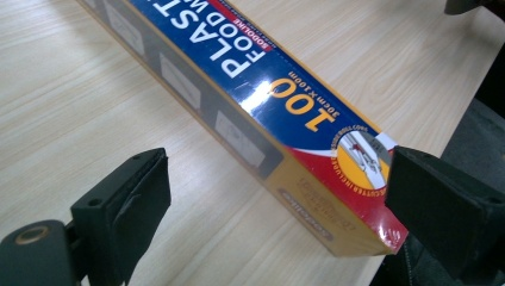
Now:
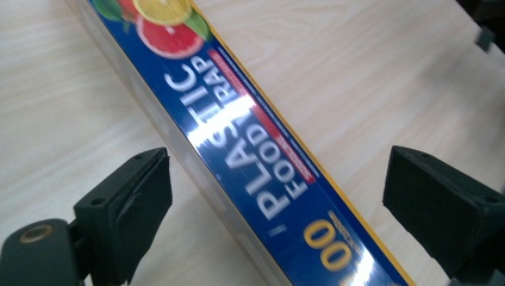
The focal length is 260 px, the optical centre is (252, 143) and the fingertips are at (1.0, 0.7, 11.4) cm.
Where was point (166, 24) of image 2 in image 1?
out of view
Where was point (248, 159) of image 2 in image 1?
[209, 36]
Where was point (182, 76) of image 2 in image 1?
out of view
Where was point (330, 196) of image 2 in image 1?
[288, 61]
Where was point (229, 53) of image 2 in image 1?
out of view
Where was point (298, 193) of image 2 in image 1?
[257, 58]
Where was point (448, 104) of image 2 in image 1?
[409, 31]
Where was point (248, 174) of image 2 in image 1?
[210, 47]
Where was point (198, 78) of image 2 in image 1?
out of view
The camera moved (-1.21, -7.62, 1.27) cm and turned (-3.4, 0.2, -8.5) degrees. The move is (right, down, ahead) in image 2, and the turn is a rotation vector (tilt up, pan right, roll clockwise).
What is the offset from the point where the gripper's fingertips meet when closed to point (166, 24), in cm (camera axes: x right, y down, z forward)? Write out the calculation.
Match in image 1: out of view, so can't triangulate
Estimated depth ≈ 13.5 cm
Right of the camera = (x - centre x) * depth / focal length = (166 - 252) * 13.5 / 260 = -4.5 cm
Down from the camera = (y - centre y) * depth / focal length = (24 - 143) * 13.5 / 260 = -6.2 cm
Offset = (right, down, depth) - fingertips = (-4.5, -6.2, 13.5) - (1.0, 0.7, 11.4) = (-5.5, -6.9, 2.1) cm
Between the fingers? no
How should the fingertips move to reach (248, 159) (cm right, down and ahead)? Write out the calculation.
Match in image 1: (209, 36)
Lens distortion: small
Corrected for the turn = (209, 36) rotated by (3.4, -0.2, 8.5) degrees = (225, 12)
Shift in y = 12 - 159 = -147 px
Pixels from centre = 12 - 143 = -131 px
Depth = (focal length * move down - pixels from centre * move ahead) / shift = (260 * (-7.62) - (-131) * 1.27) / (-147) = (-1981.2 - (-166.37)) / (-147) = -1814.83 / (-147) = 12.3 cm
Right of the camera = (x - centre x) * depth / focal length = (248 - 252) * 12.3 / 260 = -0.2 cm
Down from the camera = (y - centre y) * depth / focal length = (159 - 143) * 12.3 / 260 = 0.8 cm
Offset = (right, down, depth) - fingertips = (-0.2, 0.8, 12.3) - (1.0, 0.7, 11.4) = (-1.2, 0.1, 0.9) cm
Between the fingers? maybe
